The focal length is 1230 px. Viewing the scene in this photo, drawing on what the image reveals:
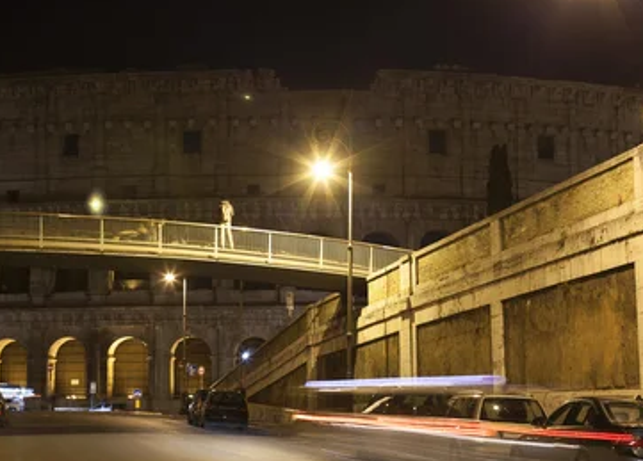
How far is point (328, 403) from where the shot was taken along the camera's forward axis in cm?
3849

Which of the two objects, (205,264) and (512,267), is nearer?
(512,267)

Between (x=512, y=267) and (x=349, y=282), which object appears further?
(x=349, y=282)

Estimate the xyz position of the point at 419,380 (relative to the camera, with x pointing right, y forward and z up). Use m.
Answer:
(2.51, 32.08, -3.85)

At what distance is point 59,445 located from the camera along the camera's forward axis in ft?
105

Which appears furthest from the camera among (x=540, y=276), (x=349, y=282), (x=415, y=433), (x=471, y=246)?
(x=349, y=282)

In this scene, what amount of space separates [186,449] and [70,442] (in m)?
6.06

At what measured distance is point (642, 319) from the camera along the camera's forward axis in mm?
25647

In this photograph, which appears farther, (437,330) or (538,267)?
(437,330)

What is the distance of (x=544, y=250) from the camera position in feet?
100

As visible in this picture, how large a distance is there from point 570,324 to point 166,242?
82.4ft

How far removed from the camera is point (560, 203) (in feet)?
98.1

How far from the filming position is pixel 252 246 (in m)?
53.1

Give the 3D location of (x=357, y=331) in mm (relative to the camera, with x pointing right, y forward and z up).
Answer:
(1423, 49920, -4084)

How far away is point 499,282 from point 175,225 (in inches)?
805

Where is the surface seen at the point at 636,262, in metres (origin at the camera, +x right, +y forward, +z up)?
(6.46, 25.75, -0.65)

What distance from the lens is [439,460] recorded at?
76.4 ft

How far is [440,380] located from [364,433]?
10.9ft

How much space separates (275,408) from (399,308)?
1661 centimetres

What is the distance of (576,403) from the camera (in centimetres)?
1874

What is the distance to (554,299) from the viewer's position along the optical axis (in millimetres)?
30383

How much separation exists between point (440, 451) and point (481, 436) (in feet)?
6.54

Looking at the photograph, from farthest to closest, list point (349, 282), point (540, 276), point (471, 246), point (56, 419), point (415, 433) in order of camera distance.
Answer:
point (56, 419), point (349, 282), point (471, 246), point (540, 276), point (415, 433)
